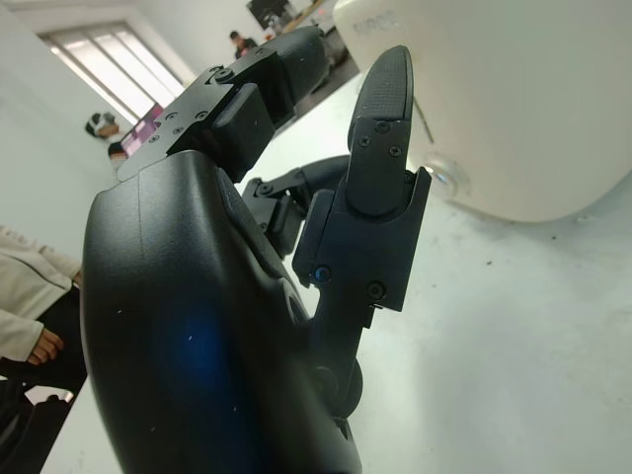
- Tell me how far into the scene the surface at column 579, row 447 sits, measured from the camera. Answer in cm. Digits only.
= 10.4
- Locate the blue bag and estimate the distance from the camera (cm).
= Can't see any blue bag
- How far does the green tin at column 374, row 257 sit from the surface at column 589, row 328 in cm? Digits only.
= Not in this picture
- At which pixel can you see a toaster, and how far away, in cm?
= column 513, row 99, 12.6 centimetres
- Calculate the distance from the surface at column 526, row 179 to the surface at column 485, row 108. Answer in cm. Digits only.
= 4.3
